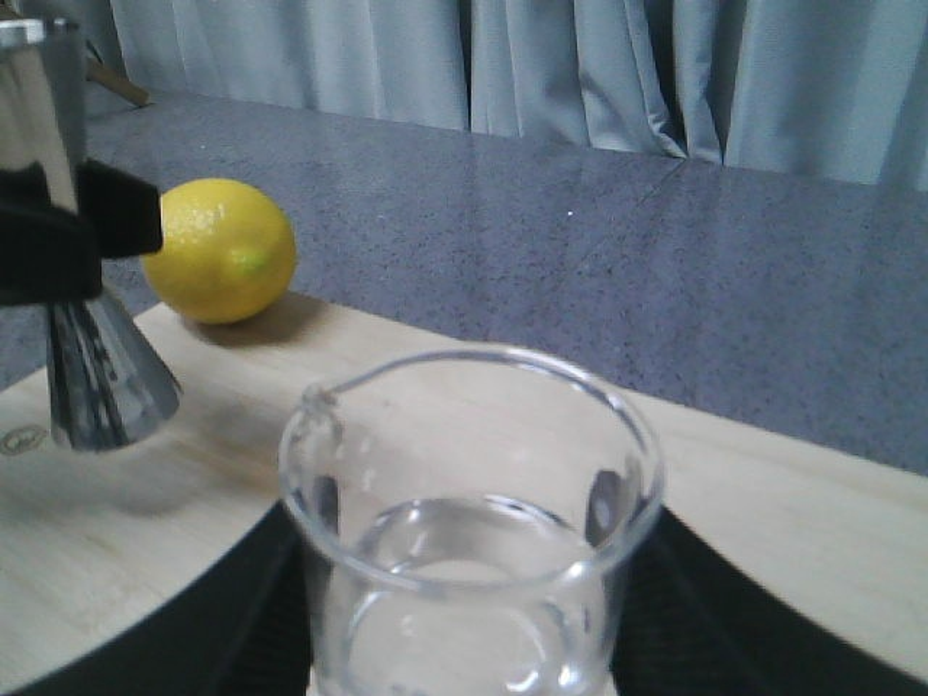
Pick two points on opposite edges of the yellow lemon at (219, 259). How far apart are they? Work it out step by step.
Real span ≈ 6.4 cm
Edges: (202, 320), (242, 183)
Apparent span = √((242 − 202)² + (320 − 183)²) = 143 px
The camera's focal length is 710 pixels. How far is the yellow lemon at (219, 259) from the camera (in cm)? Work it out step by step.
Depth = focal length × real span ÷ apparent span = 710 × 6.4 ÷ 143 = 31.8 cm
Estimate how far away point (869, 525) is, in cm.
21.9
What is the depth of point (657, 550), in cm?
8.8
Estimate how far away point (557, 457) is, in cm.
11.0
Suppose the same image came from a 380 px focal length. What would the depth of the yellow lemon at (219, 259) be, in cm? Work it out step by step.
Depth = focal length × real span ÷ apparent span = 380 × 6.4 ÷ 143 = 17.0 cm
